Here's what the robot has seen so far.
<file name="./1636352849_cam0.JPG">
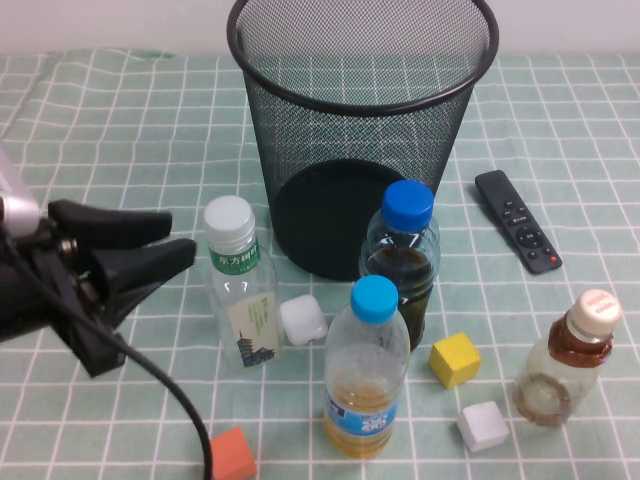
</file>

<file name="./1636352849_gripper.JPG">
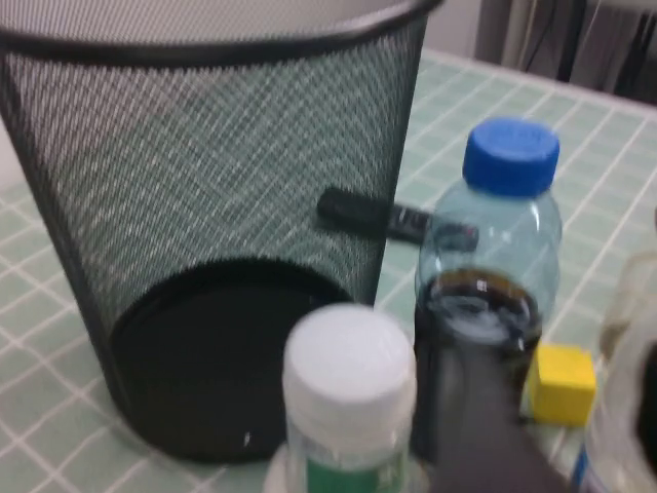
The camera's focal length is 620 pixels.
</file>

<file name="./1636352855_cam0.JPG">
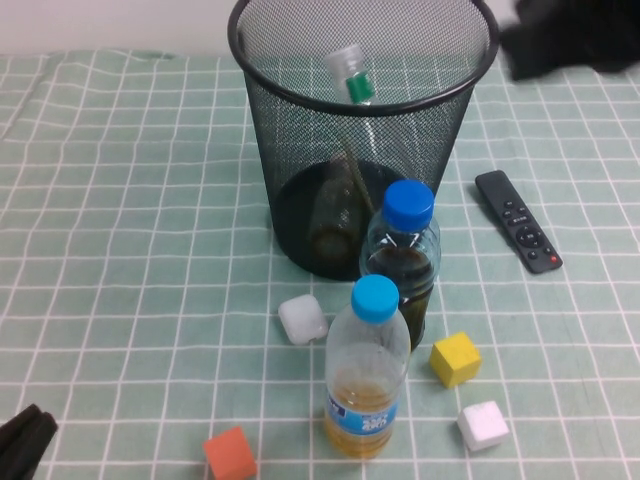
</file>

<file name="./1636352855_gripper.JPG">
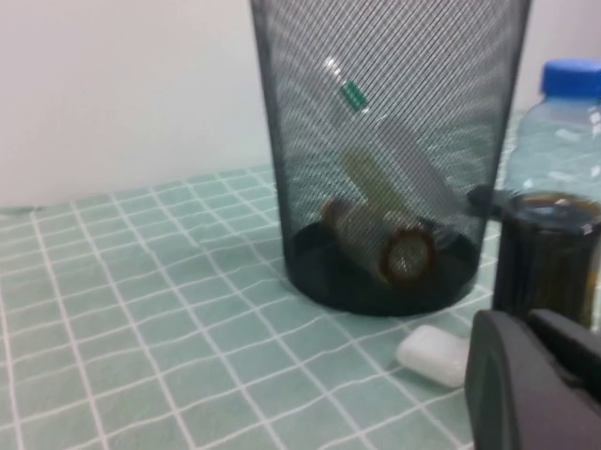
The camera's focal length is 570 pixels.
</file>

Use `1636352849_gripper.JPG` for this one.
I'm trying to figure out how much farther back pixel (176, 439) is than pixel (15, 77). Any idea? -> 142 mm.
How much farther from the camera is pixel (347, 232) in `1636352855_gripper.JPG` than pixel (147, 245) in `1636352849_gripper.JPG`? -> 164 mm.
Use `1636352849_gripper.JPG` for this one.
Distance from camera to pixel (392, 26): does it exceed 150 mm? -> Yes.
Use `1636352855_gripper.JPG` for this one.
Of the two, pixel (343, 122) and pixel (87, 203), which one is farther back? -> Pixel (87, 203).
